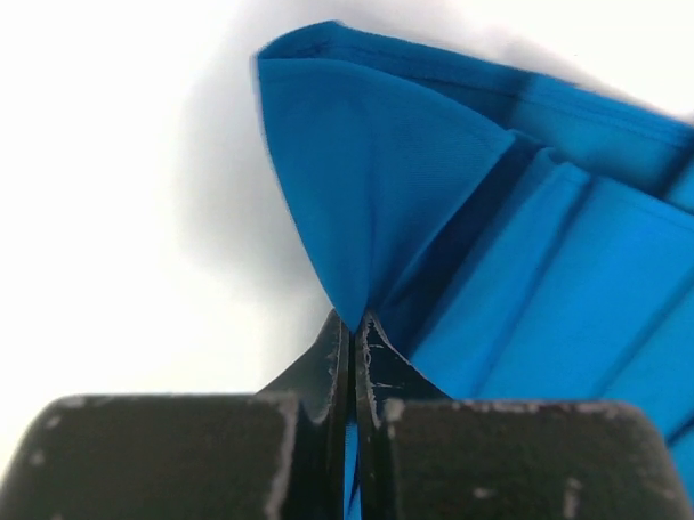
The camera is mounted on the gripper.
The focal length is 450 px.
| camera depth of pixel [607, 298] | 17cm |
| camera depth of pixel [405, 177] | 14cm |
| camera depth of pixel [411, 290] | 16cm |
| camera depth of pixel [102, 183] | 15cm |
| camera depth of pixel [190, 48] | 14cm |
| camera depth of pixel [416, 154] | 14cm |
| pixel [146, 315] distance to camera | 17cm |
